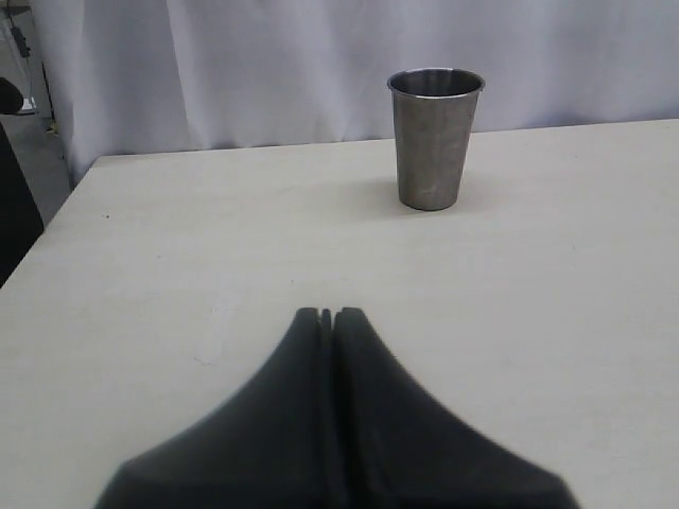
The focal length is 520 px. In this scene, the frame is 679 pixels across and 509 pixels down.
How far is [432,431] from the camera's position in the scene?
0.068 meters

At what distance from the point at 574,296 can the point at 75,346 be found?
14.80 inches

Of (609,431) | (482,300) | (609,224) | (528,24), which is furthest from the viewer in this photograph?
(528,24)

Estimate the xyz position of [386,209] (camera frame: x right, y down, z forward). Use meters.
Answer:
(0.050, -0.022, 0.530)

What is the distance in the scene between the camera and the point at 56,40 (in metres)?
0.595

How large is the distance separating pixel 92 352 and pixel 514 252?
0.345m

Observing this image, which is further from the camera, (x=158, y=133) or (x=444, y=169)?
(x=158, y=133)

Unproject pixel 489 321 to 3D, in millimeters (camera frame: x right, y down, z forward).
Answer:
(112, 67, 385)

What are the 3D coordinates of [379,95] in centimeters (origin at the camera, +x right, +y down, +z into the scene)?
(5.3, -17.0, 65.8)

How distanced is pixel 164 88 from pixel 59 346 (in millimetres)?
356

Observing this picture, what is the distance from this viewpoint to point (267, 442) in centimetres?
6.3

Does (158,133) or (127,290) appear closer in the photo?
(127,290)

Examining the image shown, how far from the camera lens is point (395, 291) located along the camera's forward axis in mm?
421

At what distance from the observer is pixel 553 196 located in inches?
21.07

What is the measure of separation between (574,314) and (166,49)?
512 mm

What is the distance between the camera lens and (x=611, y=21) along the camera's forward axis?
0.633 m

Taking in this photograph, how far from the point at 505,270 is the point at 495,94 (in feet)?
1.051

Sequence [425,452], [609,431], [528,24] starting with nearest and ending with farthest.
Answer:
[425,452] < [609,431] < [528,24]

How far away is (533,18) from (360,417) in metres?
0.659

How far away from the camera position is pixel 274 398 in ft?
0.250

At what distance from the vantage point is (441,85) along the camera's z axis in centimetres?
52.0

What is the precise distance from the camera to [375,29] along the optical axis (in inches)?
24.21
